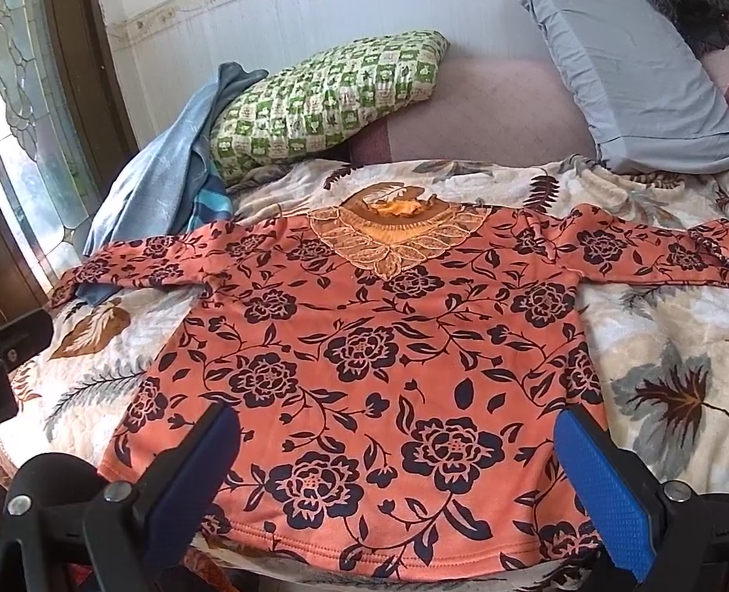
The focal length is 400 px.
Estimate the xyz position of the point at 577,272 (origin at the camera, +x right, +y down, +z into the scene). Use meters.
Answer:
(0.256, -0.028, 0.437)

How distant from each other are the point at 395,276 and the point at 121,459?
39.1 cm

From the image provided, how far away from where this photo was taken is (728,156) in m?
0.514

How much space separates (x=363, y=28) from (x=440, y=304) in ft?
2.943

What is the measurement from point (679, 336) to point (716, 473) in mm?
170

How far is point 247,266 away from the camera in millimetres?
575

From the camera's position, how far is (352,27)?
94.2cm

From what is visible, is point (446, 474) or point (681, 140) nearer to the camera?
point (446, 474)

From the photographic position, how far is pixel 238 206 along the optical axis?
76.8 centimetres

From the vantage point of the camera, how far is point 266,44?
1.015 m

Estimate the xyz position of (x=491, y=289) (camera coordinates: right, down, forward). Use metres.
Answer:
(0.151, -0.008, 0.464)

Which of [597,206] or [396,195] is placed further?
[396,195]

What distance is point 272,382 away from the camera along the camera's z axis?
0.395 m

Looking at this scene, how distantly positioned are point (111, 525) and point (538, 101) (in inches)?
35.30

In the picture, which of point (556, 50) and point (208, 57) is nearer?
point (556, 50)

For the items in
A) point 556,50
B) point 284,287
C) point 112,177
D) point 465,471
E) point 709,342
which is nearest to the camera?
point 465,471

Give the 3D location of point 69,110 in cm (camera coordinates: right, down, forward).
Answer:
(-94.4, -57.1, 91.4)

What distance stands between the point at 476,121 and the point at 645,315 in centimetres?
56.4

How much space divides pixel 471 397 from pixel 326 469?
141mm

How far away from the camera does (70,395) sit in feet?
1.387

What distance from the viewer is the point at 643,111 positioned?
1.827ft

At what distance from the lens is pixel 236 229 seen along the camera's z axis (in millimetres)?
667

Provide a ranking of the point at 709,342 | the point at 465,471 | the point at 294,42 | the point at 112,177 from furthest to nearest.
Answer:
1. the point at 112,177
2. the point at 294,42
3. the point at 709,342
4. the point at 465,471
